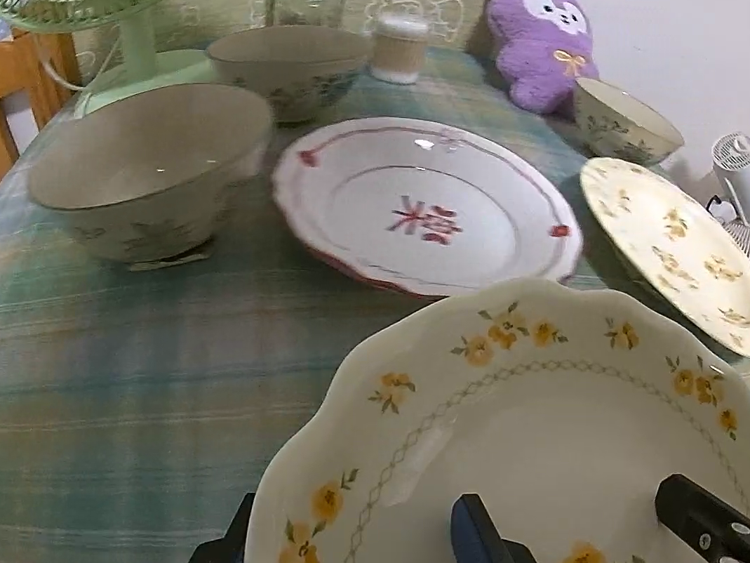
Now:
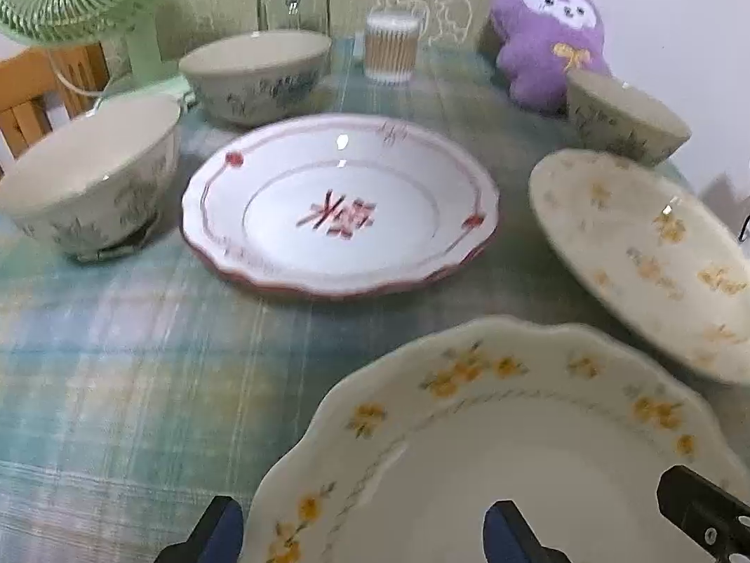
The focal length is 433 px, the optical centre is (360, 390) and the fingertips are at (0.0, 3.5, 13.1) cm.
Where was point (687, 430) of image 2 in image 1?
[727, 404]
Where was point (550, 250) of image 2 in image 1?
[615, 256]
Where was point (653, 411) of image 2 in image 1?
[692, 384]
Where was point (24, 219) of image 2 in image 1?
[88, 219]
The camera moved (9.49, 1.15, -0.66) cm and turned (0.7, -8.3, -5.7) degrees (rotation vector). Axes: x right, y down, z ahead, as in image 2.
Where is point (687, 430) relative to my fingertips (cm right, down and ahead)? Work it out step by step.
Match in image 1: (727, 404)
Lens distortion: too large to triangulate
Estimated depth ≈ 15.1 cm
Right of the camera ≈ 14.6 cm
Down from the camera ≈ 1.8 cm
Offset = (right, down, depth) - fingertips = (14.6, 1.8, 15.1) - (0.0, 3.5, 13.1) = (14.6, -1.7, 2.0) cm
Between the fingers? no
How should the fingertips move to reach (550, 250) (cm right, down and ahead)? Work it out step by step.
Match in image 1: (615, 256)
Lens distortion: too large to triangulate
Estimated depth ≈ 24.2 cm
Right of the camera ≈ 11.9 cm
Down from the camera ≈ -8.8 cm
Offset = (right, down, depth) - fingertips = (11.9, -8.8, 24.2) - (0.0, 3.5, 13.1) = (11.9, -12.3, 11.1) cm
Between the fingers? no
